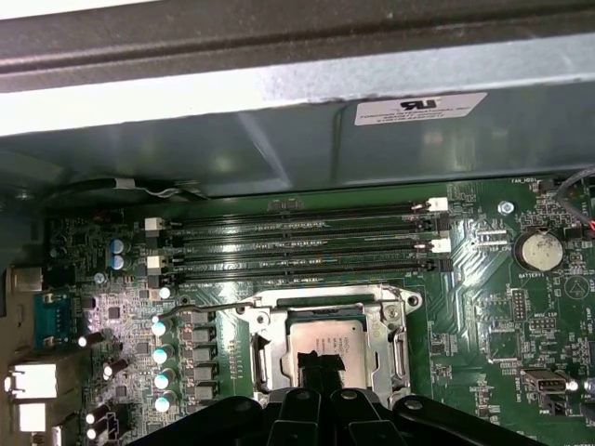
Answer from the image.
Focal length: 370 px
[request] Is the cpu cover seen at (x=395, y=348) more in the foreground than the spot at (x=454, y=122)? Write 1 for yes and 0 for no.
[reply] 0
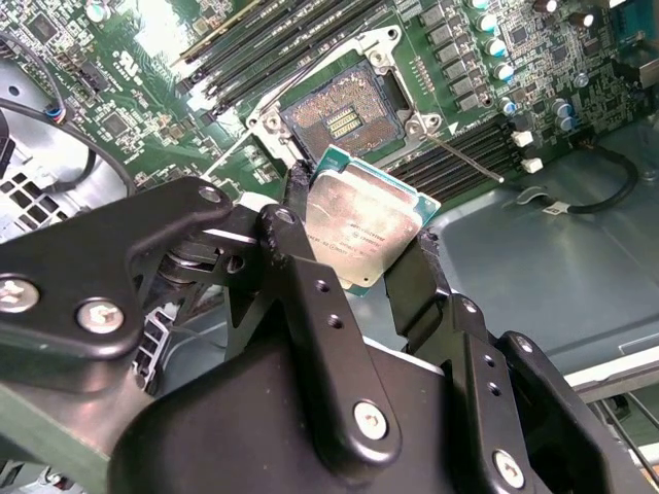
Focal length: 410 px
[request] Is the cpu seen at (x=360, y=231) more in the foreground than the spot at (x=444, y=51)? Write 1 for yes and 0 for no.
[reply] 1
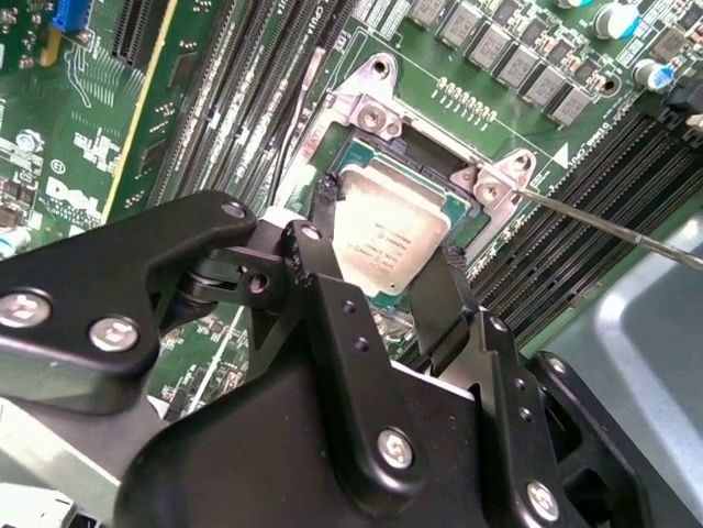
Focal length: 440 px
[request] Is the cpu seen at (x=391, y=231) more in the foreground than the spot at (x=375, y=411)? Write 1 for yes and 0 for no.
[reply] 0
